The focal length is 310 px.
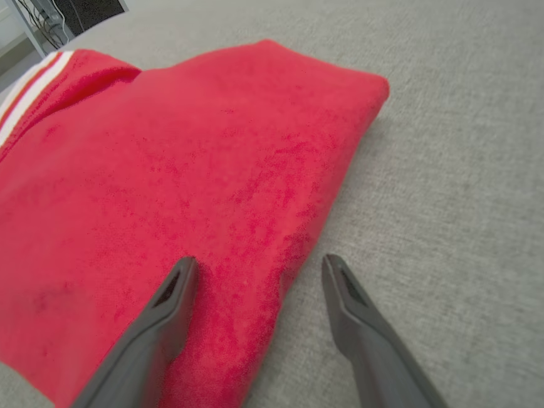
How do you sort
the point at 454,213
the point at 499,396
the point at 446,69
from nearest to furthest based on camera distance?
the point at 499,396, the point at 454,213, the point at 446,69

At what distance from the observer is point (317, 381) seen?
0.298ft

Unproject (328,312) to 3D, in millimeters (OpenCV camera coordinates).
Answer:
(17, 34, 93)

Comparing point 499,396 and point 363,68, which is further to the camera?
point 363,68

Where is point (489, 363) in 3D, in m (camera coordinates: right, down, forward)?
(0.059, 0.043, 0.081)

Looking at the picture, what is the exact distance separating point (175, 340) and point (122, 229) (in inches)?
2.26

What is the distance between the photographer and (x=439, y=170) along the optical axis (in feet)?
0.402

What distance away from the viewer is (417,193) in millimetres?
119

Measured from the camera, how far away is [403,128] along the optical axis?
0.142 metres

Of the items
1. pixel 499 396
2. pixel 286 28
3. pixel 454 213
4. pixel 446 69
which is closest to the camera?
pixel 499 396

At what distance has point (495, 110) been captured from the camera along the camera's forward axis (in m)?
0.134

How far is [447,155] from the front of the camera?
12.6 centimetres

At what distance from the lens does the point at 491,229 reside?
0.336 ft

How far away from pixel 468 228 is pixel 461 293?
24 millimetres

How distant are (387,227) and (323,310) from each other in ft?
0.125

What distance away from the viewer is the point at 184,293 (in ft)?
0.282

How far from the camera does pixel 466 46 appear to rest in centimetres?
17.0

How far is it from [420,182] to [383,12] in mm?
160

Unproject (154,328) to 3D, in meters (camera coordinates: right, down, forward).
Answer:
(-0.029, 0.031, 0.073)

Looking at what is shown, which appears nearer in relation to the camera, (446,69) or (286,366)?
(286,366)

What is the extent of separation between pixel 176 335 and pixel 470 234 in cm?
9.7

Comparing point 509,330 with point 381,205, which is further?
point 381,205
